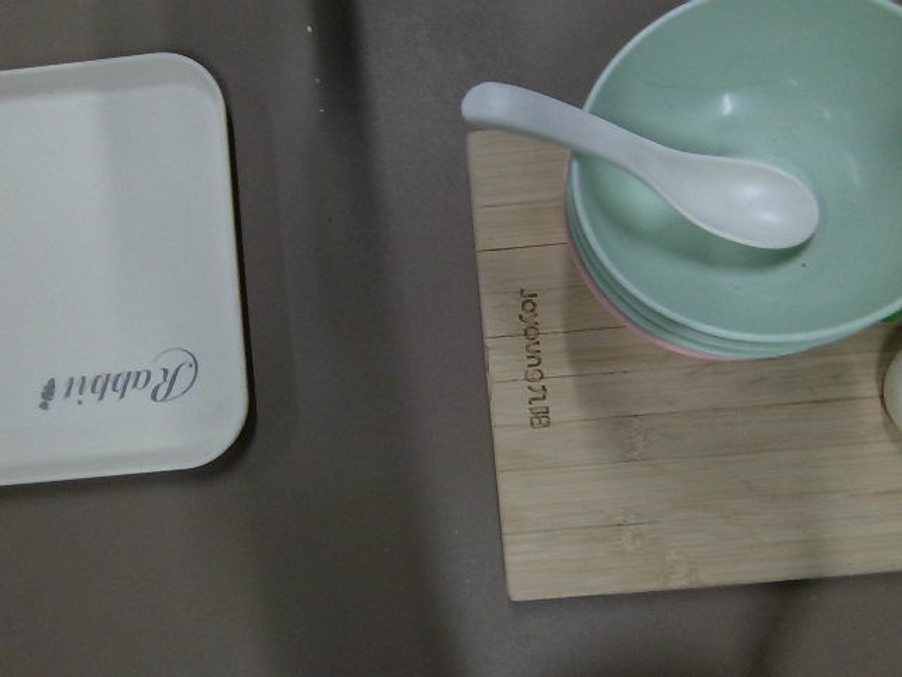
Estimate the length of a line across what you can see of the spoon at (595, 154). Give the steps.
Actual span ≈ 15.3 cm
Opposite edges: (461, 113), (816, 223)
Span in the image = √((816 - 461)² + (223 - 113)²) = 372 px
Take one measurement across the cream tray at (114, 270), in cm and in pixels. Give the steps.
Actual span ≈ 22.8 cm
Opposite edges: (97, 60), (127, 474)
Span in the image = √((127 - 97)² + (474 - 60)²) = 415 px
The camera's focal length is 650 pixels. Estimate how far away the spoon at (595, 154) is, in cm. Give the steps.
Distance = focal length · actual span / span in the image = 650 · 15.3 / 372 = 26.7 cm
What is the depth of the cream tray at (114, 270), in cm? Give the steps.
Distance = focal length · actual span / span in the image = 650 · 22.8 / 415 = 35.7 cm
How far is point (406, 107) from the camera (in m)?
0.35
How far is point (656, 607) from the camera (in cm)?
33.2
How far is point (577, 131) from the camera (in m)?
0.24
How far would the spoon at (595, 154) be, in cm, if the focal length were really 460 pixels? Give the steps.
Distance = focal length · actual span / span in the image = 460 · 15.3 / 372 = 18.9 cm
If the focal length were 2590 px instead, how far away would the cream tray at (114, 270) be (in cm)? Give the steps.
Distance = focal length · actual span / span in the image = 2590 · 22.8 / 415 = 142.3 cm
